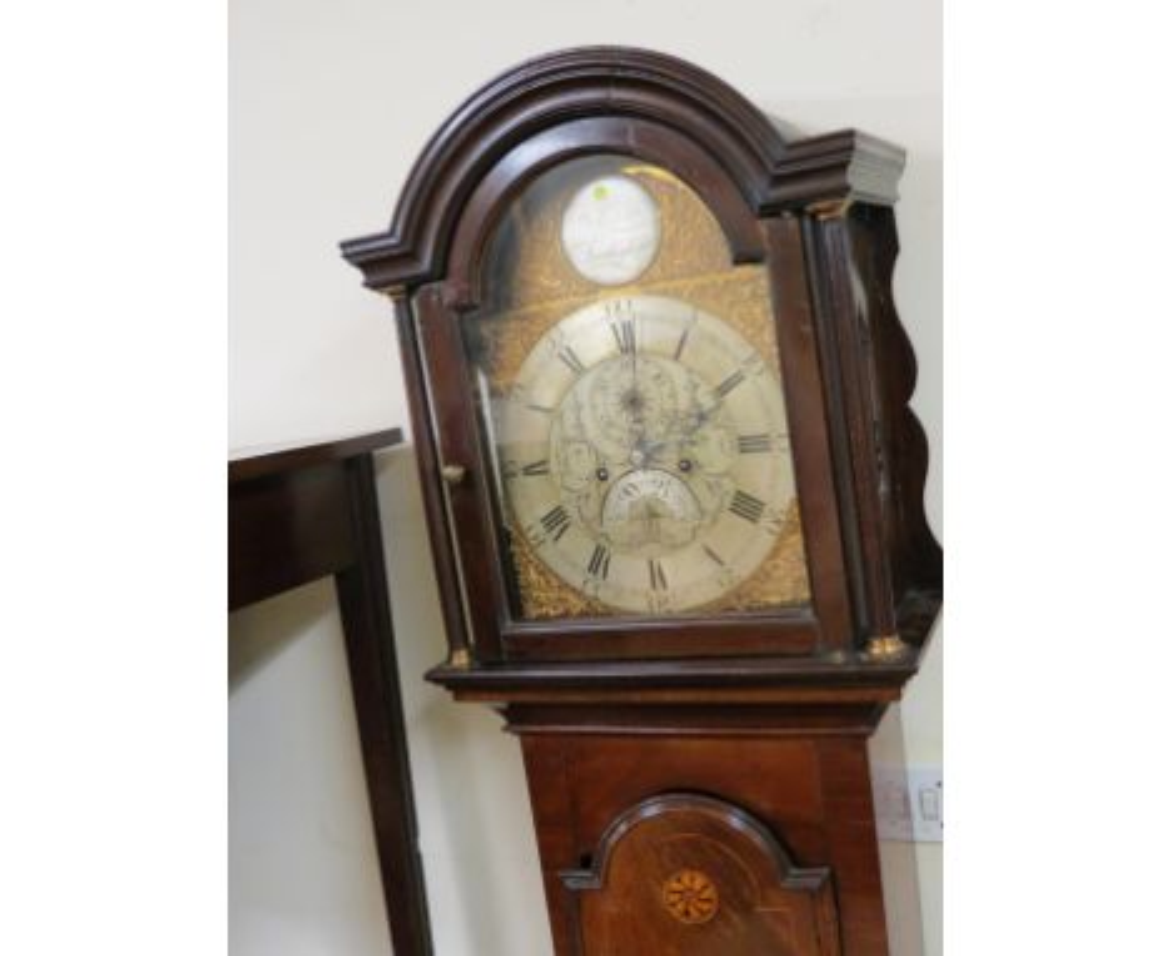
<question>Estimate the camera's range to the arched pediment near (634, 98).</question>
<answer>1.52 metres.</answer>
<question>Less than 4.4 metres from the camera: is that where the electrical socket near (909, 802) is? True or false?</question>
<answer>True.</answer>
<question>distance from camera to the clock dial near (631, 401)?</question>
<answer>1.58 metres.</answer>
<question>How far away does the point at (504, 394) sit from the point where this was shot?</question>
<answer>1.63 metres.</answer>
<question>checking depth order, the point at (251, 354) or the point at (929, 206) nearer the camera?</question>
<answer>The point at (929, 206).</answer>
<question>what depth is the point at (731, 31) at</question>
<answer>1.77 metres.</answer>
